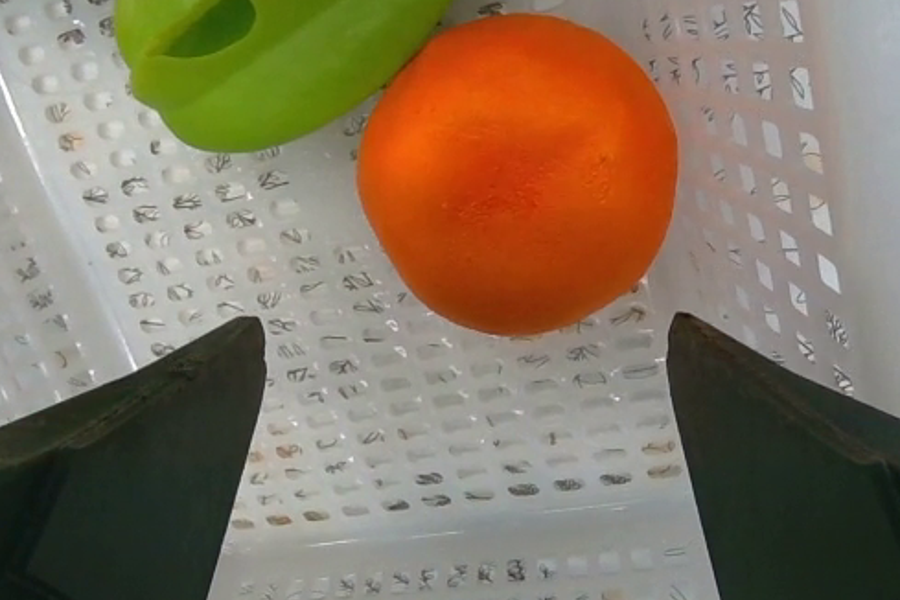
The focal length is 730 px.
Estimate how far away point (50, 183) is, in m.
0.231
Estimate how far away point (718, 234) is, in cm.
17.6
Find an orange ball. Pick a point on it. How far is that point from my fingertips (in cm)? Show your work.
Where the fingertips would meet: at (465, 335), depth: about 14.9 cm
Orange ball: at (518, 170), depth: about 14.5 cm
Forward = object depth - fingertip depth = 14.5 - 14.9 = -0.4 cm
Right of the fingertips: about 1.1 cm
Down from the fingertips: about -3.3 cm
Straight-line distance = sqrt(forward^2 + right^2 + down^2) = sqrt((-0.4)^2 + 1.1^2 + (-3.3)^2) = 3.5 cm
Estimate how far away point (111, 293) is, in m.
0.243
